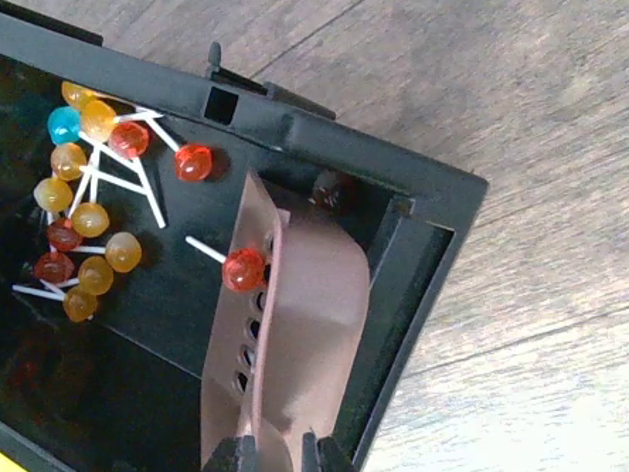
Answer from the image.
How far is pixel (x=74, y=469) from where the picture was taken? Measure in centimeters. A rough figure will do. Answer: roughly 15 centimeters
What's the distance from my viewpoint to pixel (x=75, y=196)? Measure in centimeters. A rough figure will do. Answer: roughly 23 centimeters
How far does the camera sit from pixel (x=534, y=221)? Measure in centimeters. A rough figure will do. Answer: roughly 18 centimeters
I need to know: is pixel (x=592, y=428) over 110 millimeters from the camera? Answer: yes
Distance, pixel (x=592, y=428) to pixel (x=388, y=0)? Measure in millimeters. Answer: roughly 151 millimeters
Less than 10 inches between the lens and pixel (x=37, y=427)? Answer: yes
